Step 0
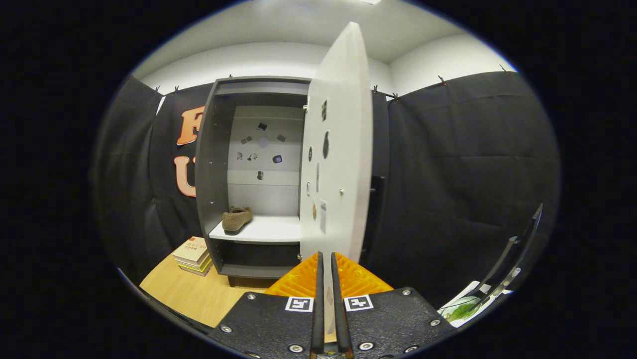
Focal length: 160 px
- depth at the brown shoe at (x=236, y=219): 46.5cm
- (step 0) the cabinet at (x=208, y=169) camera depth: 45.2cm
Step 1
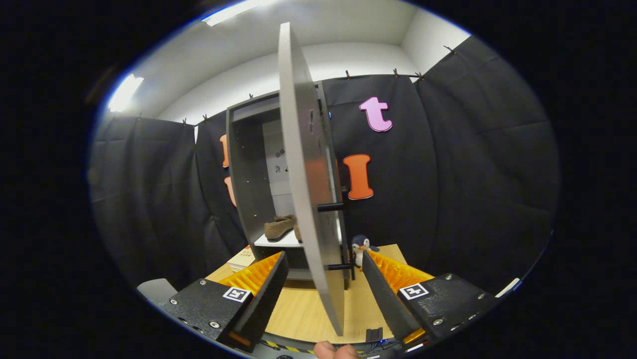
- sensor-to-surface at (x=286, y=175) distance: 78.6cm
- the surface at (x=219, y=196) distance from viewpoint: 109.2cm
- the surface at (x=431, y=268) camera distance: 92.5cm
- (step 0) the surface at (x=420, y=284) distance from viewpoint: 81.7cm
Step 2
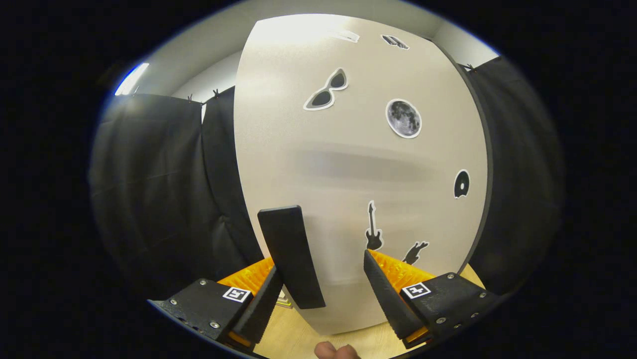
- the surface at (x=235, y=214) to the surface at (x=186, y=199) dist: 32.8cm
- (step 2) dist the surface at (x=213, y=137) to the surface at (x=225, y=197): 44.1cm
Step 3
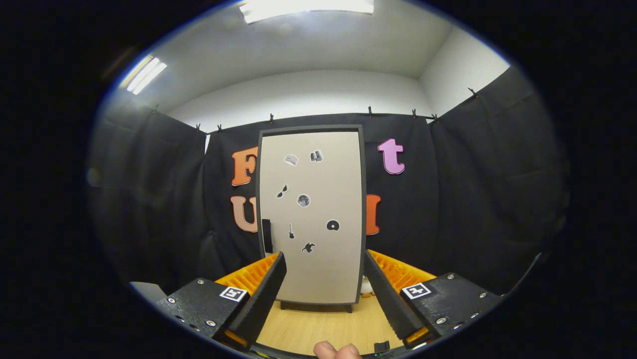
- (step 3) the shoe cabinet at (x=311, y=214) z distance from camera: 41.5cm
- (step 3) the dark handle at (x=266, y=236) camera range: 41.2cm
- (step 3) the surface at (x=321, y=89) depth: 147.0cm
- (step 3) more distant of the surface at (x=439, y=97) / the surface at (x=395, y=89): the surface at (x=395, y=89)
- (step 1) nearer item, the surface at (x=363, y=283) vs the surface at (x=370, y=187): the surface at (x=363, y=283)
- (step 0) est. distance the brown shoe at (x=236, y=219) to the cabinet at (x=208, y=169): 21.5cm
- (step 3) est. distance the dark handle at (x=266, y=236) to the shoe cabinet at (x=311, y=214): 14.4cm
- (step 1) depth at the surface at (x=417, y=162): 88.7cm
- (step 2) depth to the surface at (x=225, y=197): 82.3cm
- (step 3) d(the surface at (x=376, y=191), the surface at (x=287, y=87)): 162.3cm
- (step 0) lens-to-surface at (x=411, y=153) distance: 100.3cm
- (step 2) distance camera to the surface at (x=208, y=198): 78.9cm
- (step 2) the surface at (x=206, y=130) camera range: 81.7cm
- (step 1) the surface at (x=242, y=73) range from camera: 111.3cm
